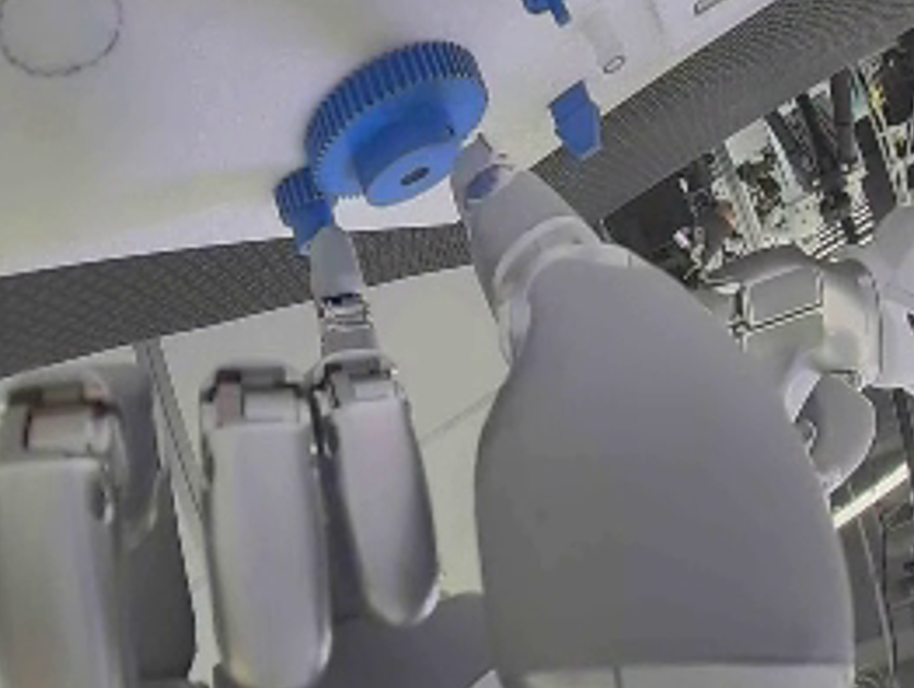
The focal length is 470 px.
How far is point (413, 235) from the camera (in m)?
0.319
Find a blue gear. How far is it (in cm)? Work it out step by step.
Pixel: (399, 123)
Edges: (314, 181), (480, 71)
Span in the image = √((480 - 314)² + (181 - 71)²) = 199 px
True span ≈ 6.0 cm
Depth = focal length × true span / span in the image = 470 × 6.0 / 199 = 14.2 cm
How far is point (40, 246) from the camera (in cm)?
11.0
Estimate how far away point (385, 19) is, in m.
0.110
